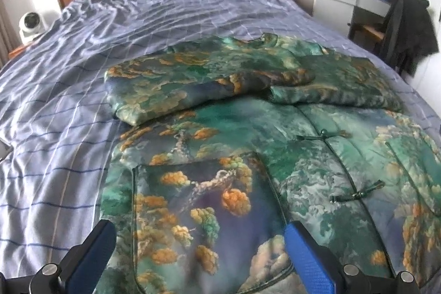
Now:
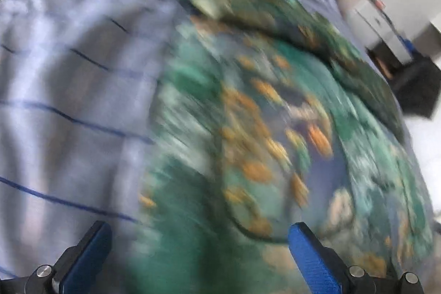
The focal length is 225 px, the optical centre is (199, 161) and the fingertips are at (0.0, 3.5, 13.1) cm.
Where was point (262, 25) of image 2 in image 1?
[177, 107]
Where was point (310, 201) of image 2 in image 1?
[221, 265]
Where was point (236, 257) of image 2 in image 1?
out of view
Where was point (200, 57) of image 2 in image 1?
[117, 178]
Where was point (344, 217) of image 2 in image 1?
[276, 266]
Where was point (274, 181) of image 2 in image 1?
[177, 258]
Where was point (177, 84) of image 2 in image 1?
[103, 208]
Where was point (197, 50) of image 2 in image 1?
[116, 172]
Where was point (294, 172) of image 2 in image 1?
[198, 245]
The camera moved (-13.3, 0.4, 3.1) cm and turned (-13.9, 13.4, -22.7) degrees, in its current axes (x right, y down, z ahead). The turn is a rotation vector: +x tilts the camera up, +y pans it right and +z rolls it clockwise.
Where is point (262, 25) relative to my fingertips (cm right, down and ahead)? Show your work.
In image 1: (177, 107)
Lens distortion: too large to triangulate
Depth ≈ 23.2 cm
Right of the camera ≈ 7.8 cm
Down from the camera ≈ -16.9 cm
Offset = (right, down, depth) - fingertips = (7.8, -16.9, 23.2) - (0.0, 3.5, 13.1) = (7.8, -20.4, 10.1) cm
Between the fingers? no
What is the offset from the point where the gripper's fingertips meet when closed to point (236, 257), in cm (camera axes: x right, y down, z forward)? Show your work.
In image 1: out of view, so can't triangulate
Depth ≈ 10.9 cm
Right of the camera ≈ 1.9 cm
Down from the camera ≈ 5.0 cm
Offset = (right, down, depth) - fingertips = (1.9, 5.0, 10.9) - (0.0, 3.5, 13.1) = (1.9, 1.5, -2.2) cm
Between the fingers? yes
